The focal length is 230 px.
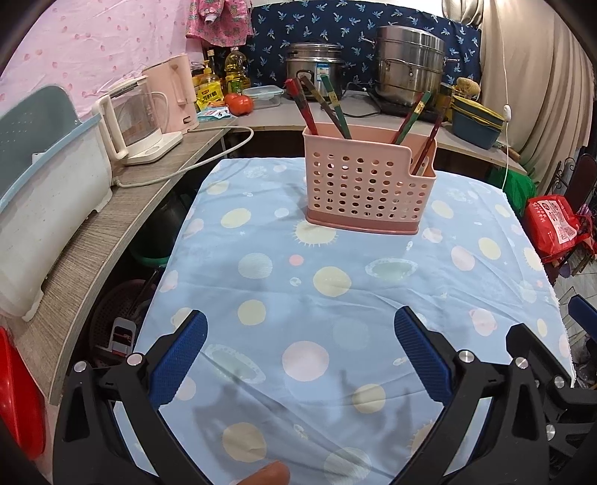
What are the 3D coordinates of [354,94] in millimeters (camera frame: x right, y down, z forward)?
(276, -726, 941)

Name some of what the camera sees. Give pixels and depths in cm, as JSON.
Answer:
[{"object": "pink utensil holder", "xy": [367, 187], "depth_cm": 28.9}, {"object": "chopsticks", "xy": [326, 107], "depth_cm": 21.9}, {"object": "worktop", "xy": [335, 299], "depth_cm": 26.7}]

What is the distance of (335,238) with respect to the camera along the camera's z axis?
0.335m

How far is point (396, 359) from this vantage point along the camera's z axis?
0.208 m

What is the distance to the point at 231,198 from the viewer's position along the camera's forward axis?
1.361ft

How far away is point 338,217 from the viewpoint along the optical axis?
340 mm

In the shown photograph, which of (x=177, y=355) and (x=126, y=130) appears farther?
(x=126, y=130)

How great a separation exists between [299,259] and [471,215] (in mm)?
352

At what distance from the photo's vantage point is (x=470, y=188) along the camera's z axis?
1.400 ft

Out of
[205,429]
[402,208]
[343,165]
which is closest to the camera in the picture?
[205,429]

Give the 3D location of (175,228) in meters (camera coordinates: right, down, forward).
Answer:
(-0.336, -0.036, 0.561)

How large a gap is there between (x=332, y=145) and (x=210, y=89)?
728 millimetres

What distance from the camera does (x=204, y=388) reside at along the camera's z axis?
19.3cm

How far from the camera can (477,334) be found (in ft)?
0.682

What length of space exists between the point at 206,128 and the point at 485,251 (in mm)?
726

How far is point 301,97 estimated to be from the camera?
0.212 metres

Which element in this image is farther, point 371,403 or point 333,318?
point 333,318

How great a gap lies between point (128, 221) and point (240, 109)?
1.880 feet
